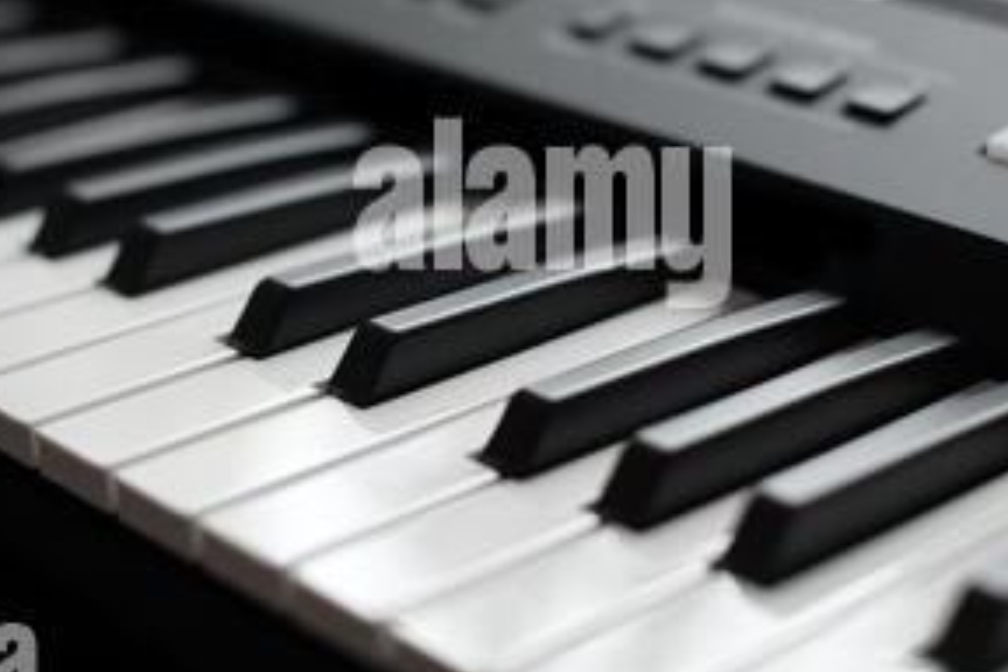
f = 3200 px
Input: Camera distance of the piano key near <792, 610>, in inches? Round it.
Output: 19 in
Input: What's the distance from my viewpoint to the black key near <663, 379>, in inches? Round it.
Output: 21 in
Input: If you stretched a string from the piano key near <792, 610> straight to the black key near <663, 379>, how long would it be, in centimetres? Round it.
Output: 7 cm
